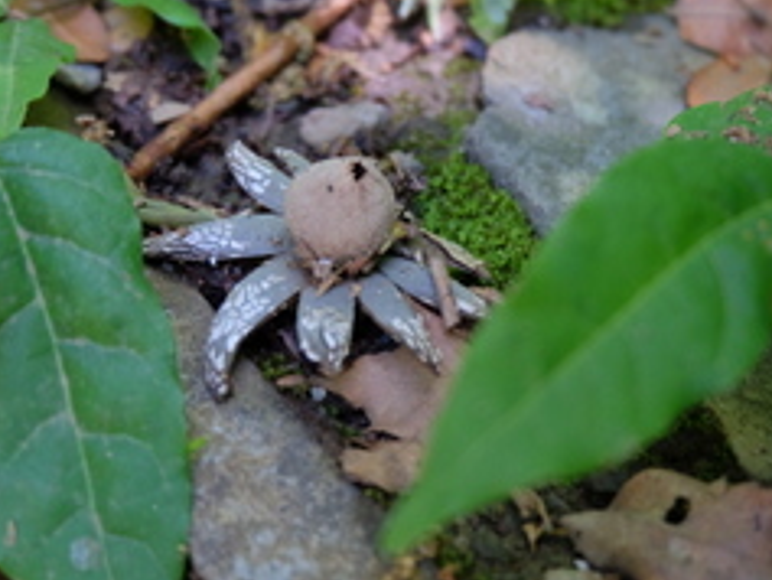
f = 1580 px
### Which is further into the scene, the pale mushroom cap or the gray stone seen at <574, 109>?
gray stone

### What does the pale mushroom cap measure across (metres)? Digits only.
0.021

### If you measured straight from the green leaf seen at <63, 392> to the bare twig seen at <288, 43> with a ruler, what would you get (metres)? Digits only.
0.117

